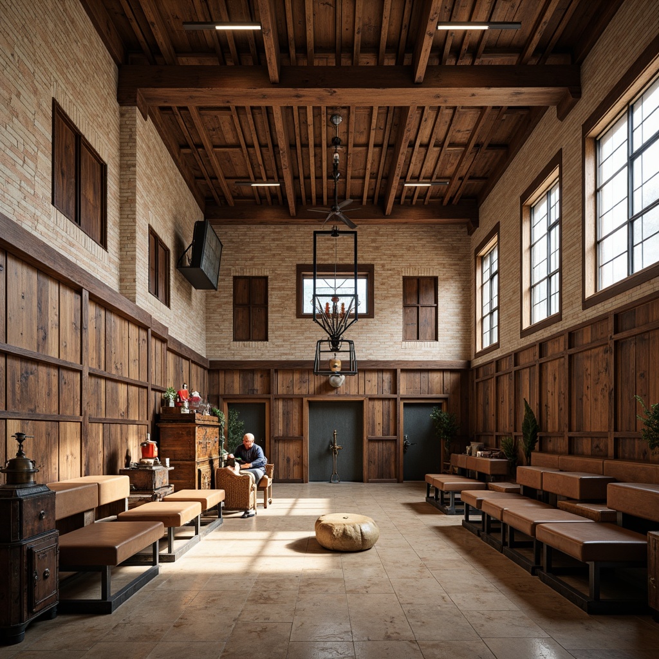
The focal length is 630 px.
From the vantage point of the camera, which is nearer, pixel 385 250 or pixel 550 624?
pixel 550 624

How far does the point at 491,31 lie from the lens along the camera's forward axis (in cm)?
847

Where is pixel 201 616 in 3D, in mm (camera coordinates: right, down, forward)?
(-975, 2182, 4758)

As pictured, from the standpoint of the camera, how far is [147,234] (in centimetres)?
948

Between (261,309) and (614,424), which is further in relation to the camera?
(261,309)

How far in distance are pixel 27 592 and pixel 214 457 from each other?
6.68 m

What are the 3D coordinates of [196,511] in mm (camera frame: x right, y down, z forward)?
(-1556, 2136, 7336)

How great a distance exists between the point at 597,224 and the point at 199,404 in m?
6.99

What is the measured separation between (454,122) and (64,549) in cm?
905

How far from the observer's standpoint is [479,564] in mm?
6570

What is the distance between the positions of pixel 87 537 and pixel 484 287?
1095cm

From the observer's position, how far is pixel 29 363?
5746mm

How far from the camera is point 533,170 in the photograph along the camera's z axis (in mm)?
10539

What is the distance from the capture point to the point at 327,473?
15.0 meters

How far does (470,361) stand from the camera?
14945 millimetres

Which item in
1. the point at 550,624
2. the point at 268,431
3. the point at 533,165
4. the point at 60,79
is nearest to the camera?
the point at 550,624

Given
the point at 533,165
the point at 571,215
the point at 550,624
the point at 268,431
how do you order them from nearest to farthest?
the point at 550,624, the point at 571,215, the point at 533,165, the point at 268,431

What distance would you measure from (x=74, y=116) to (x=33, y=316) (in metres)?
2.71

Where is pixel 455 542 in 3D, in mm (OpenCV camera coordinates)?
(1556, 2631, 7750)

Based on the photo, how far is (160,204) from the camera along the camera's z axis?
10531mm

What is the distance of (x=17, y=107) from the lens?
5809mm

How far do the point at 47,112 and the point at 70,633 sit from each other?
196 inches
